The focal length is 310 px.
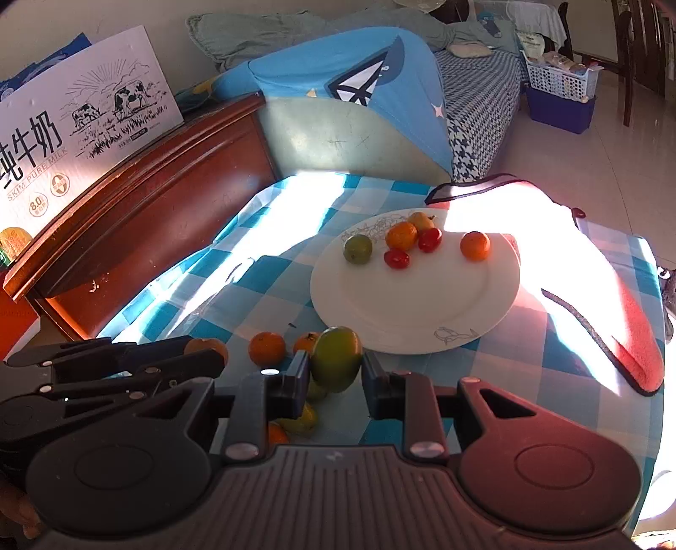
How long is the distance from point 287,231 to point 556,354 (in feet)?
1.167

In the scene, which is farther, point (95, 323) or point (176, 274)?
point (176, 274)

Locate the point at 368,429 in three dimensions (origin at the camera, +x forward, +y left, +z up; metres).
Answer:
(0.206, -0.025, -0.103)

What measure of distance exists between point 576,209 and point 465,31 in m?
1.626

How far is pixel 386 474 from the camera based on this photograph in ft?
0.163

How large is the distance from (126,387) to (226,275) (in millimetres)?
289

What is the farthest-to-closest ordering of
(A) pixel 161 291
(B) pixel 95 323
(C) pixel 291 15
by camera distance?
(C) pixel 291 15
(A) pixel 161 291
(B) pixel 95 323

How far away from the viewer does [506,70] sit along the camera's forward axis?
931 millimetres

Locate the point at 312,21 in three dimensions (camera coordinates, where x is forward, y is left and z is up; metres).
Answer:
(0.818, 0.073, 0.924)

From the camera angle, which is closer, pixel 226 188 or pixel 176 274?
pixel 176 274

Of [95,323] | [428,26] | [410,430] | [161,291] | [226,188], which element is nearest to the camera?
[410,430]

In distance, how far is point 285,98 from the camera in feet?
1.462

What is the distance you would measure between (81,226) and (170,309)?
0.162 metres

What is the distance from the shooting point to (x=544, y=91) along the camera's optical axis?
1.121m

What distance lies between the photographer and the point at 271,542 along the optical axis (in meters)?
0.034

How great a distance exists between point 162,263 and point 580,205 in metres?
1.171

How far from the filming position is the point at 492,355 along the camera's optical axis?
0.219 metres

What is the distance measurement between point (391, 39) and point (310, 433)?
44.0cm

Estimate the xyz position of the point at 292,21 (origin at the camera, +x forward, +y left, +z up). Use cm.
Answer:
(77.7, 13.9, 88.4)

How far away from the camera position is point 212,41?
0.568 m

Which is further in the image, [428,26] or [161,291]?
[428,26]

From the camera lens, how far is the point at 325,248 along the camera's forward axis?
1.138 feet

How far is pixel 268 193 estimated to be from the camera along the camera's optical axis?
530 millimetres
